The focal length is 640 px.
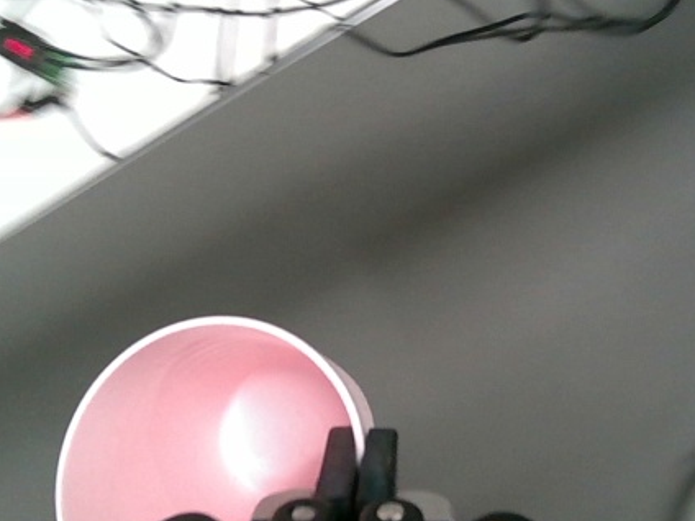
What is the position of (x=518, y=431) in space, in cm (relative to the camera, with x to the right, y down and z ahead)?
(14.7, 14.6, 53.4)

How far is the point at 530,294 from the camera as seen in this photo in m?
0.533

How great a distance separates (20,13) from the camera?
605 mm

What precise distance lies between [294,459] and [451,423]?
13.58 inches

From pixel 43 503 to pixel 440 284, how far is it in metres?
0.412

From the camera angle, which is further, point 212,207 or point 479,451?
point 212,207

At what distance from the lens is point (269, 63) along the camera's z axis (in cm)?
56.9

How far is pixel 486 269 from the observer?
539mm

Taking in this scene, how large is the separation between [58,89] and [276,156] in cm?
21.7

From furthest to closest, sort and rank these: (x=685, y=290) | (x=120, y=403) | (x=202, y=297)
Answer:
(x=202, y=297), (x=685, y=290), (x=120, y=403)

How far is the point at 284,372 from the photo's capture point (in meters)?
0.225

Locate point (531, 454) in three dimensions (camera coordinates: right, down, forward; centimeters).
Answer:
(15.8, 16.6, 53.3)

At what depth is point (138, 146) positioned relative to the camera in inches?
23.19

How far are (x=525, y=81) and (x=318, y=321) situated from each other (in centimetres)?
27.5

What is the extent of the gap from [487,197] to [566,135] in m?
0.086

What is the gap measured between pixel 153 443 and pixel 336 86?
428mm

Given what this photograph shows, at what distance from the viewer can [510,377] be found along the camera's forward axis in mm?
536

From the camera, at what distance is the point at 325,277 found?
22.01 inches

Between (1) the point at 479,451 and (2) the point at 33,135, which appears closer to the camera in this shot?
(1) the point at 479,451

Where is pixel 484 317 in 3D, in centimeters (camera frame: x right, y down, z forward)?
(11.8, 4.8, 53.9)

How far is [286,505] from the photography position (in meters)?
0.126

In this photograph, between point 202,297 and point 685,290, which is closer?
point 685,290

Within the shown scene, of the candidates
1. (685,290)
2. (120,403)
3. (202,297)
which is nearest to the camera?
(120,403)
